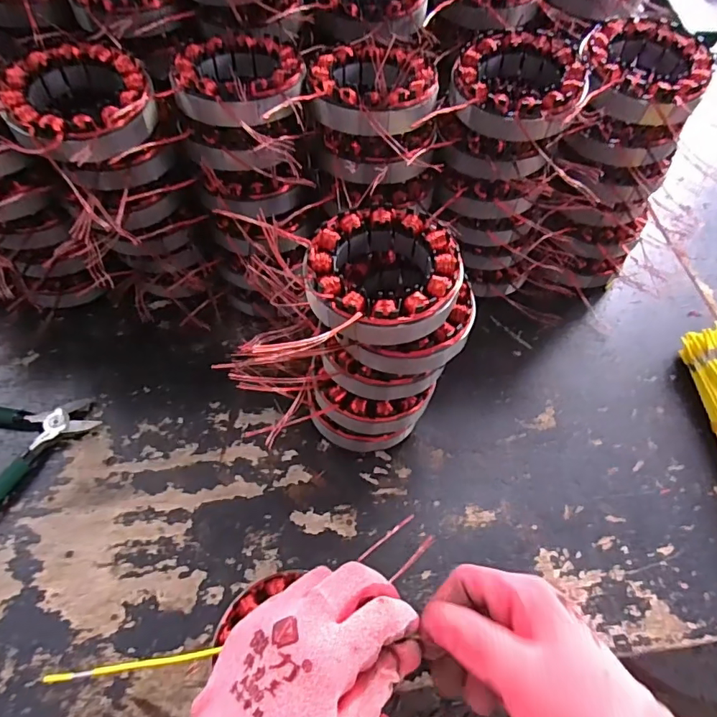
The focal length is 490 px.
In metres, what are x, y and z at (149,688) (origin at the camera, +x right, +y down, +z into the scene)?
(-0.122, 0.192, 0.283)

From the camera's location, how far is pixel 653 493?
0.364m

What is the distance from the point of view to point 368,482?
360 millimetres

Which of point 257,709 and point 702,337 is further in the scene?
point 702,337

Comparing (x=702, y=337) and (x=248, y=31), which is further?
(x=702, y=337)

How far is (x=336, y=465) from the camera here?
36.7 cm

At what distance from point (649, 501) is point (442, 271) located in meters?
0.246

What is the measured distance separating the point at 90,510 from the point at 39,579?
4.8 centimetres

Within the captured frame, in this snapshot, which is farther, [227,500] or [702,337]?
[702,337]

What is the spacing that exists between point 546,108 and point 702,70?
0.118 meters

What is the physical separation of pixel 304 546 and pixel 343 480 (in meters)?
0.053

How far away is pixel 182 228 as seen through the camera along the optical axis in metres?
0.376

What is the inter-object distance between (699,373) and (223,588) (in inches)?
15.86

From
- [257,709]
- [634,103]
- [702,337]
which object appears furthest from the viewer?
[702,337]

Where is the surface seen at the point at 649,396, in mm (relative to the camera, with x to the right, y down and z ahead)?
(246, 32, 411)

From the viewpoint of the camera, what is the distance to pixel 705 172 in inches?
22.37

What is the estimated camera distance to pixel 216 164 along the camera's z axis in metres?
0.334

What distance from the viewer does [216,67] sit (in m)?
0.339

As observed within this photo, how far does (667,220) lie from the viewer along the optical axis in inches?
20.54

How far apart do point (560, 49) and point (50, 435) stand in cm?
45.5

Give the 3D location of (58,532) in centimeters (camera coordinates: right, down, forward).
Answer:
(-20.4, 11.8, 33.0)

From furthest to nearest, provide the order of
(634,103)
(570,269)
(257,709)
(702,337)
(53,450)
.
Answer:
(570,269) > (702,337) > (53,450) > (634,103) > (257,709)

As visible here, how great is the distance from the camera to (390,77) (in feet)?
1.133
